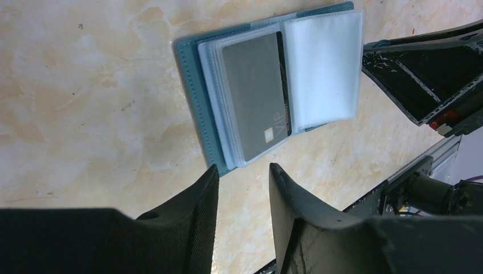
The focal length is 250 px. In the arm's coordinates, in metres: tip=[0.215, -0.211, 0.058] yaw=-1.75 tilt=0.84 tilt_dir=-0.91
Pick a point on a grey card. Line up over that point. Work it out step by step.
Grey card: at (254, 56)
Going straight down, the gripper lands at: (208, 149)
Error right in the picture ~ 0.034 m
Error up in the picture ~ 0.066 m
Picture right, in the arm's axes = (cos(yaw), sin(yaw)) = (cos(-1.75), sin(-1.75)) = (-0.178, -0.984)
Picture up, in the arm's axes = (-sin(yaw), cos(yaw)) = (0.984, -0.178)
Move = error right * picture right + error up * picture up = 0.034 * (-0.178, -0.984) + 0.066 * (0.984, -0.178) = (0.059, -0.045) m
Goal = tip + move = (0.215, -0.211) + (0.059, -0.045) = (0.274, -0.256) m
Distance to move = sqrt(0.059**2 + (-0.045)**2) = 0.074 m
Lined up before moving (within 0.02 m)? 0.074 >= 0.02, so no
